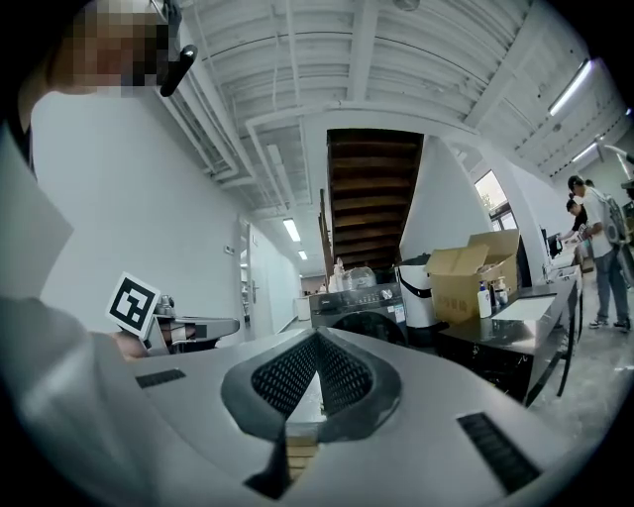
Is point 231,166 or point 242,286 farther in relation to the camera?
point 242,286

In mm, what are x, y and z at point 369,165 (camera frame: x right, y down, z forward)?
(625, -1082, 1593)

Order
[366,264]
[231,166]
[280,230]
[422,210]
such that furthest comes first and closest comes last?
[280,230] → [366,264] → [422,210] → [231,166]

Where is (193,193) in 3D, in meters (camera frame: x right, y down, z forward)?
(-1.183, -0.589, 1.118)

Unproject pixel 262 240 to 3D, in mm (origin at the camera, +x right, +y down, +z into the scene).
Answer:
(-1034, -282, 2648)

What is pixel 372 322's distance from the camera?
0.820m

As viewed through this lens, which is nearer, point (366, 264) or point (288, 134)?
point (288, 134)

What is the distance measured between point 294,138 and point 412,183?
65.44 inches

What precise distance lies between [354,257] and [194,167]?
8.560 ft

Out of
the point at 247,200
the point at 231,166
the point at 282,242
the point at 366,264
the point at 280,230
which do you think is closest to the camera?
the point at 231,166

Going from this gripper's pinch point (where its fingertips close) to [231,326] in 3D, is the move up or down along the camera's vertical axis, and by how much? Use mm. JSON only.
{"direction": "down", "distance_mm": 58}

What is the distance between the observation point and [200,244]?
1204 mm

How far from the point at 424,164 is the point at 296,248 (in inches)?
133.91

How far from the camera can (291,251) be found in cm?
416.8

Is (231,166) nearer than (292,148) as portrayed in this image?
Yes

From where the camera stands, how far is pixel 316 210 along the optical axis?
2.678 metres

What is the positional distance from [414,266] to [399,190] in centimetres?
113.8

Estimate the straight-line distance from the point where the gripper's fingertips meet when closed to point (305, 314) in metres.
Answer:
4.375

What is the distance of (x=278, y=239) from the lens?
3710 mm

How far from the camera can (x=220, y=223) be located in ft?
5.050

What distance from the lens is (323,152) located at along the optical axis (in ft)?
4.874

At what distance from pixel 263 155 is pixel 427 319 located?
97.18 inches

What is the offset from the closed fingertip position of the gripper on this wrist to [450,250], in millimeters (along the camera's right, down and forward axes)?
(1092, -97, 886)

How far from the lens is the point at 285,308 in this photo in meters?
3.539

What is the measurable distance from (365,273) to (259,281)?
1.554 m

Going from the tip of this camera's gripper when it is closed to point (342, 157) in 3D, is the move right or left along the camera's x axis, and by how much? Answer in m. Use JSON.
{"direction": "right", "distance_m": 0.300}

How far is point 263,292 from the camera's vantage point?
2.311m
